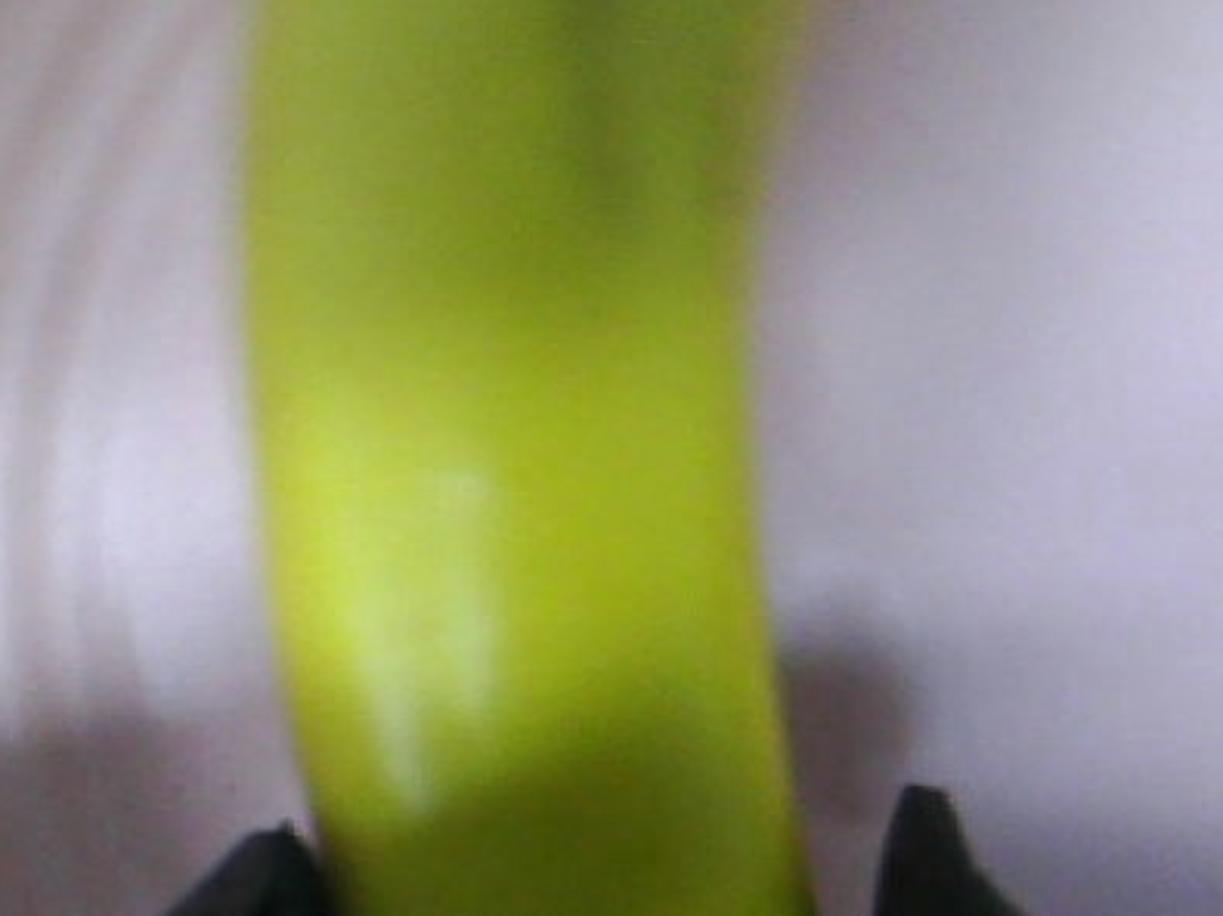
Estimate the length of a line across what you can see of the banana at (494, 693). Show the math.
True size: about 3.5 cm
Edge pixels: (293, 703), (773, 681)
Size in pixels = sqrt((773 - 293)^2 + (703 - 681)^2) = 481 px
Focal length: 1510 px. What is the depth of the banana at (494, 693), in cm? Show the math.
Depth = focal length * true size / size in pixels = 1510 * 3.5 / 481 = 11.0 cm
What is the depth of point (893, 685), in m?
0.142
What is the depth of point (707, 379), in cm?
10.9
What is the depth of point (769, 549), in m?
0.141
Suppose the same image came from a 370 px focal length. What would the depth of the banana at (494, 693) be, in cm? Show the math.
Depth = focal length * true size / size in pixels = 370 * 3.5 / 481 = 2.7 cm
